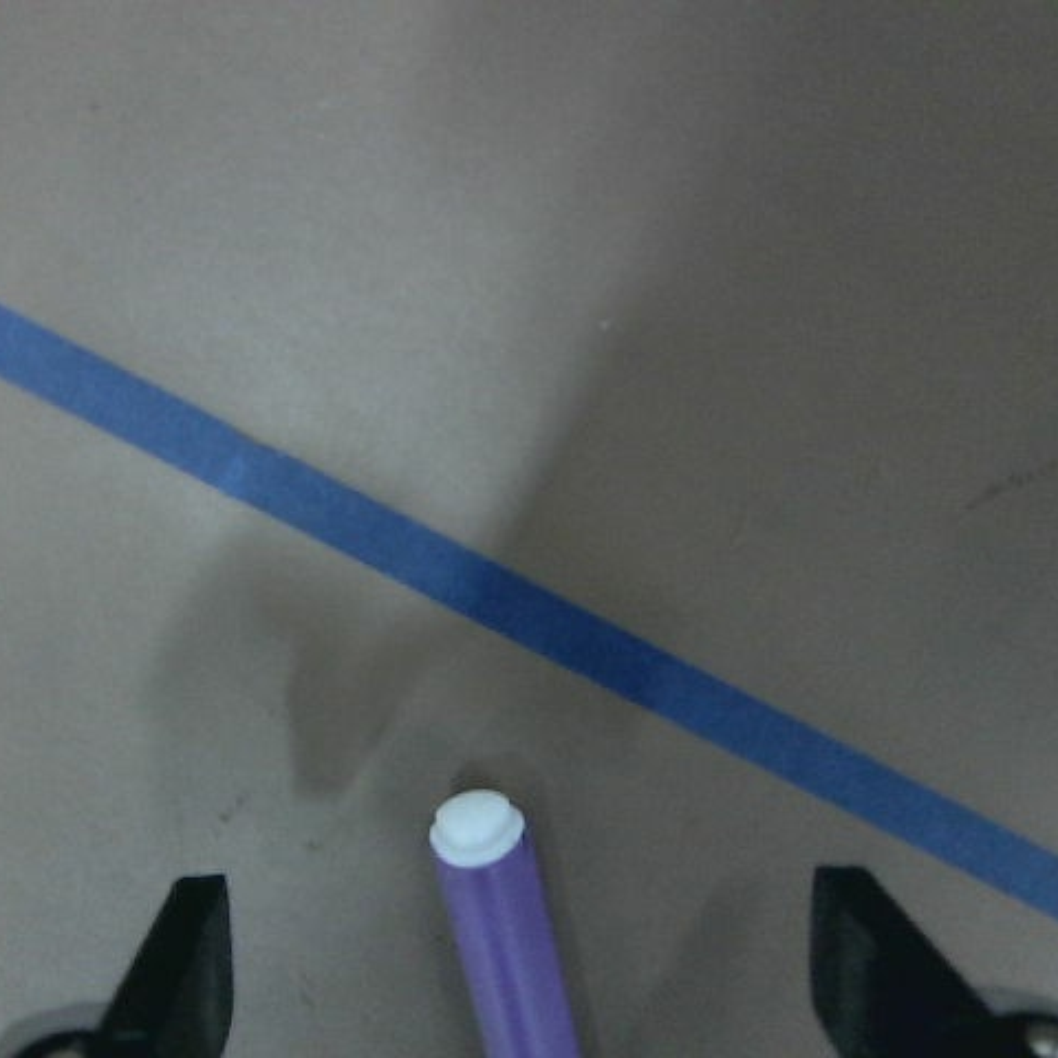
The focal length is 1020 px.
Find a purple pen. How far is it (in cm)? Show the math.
Location: (486, 860)
Edges: (456, 940), (548, 917)
Apparent size = √((548 - 456)² + (940 - 917)²) = 95 px
Physical size ≈ 1.5 cm
Distance from the camera = focal length × physical size / apparent size = 1020 × 1.5 / 95 = 16.1 cm
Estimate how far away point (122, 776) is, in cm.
17.1
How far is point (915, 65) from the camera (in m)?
0.135
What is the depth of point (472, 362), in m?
0.149
